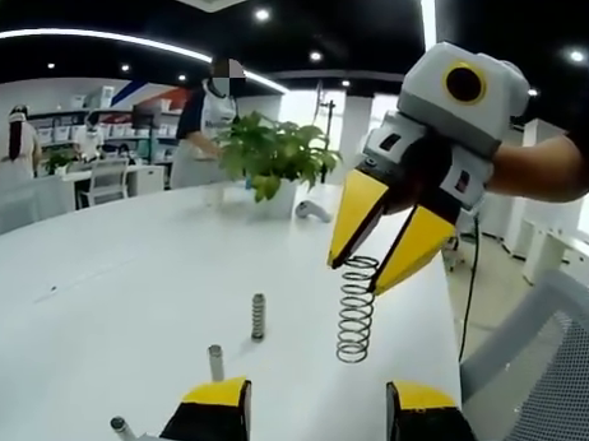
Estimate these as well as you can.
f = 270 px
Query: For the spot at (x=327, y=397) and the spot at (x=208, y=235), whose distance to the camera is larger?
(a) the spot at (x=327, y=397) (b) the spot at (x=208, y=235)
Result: b
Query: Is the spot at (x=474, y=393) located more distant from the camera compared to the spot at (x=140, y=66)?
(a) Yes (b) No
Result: b
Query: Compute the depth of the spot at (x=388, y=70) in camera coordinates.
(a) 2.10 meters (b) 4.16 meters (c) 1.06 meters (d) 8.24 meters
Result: b
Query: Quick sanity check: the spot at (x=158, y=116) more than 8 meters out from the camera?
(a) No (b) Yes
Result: a
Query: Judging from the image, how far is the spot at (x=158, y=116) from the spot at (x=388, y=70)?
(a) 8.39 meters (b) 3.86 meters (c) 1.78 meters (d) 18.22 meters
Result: b
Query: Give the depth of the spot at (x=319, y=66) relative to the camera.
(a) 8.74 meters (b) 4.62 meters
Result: b
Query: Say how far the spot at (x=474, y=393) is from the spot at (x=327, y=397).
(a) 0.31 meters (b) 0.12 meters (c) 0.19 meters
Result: c
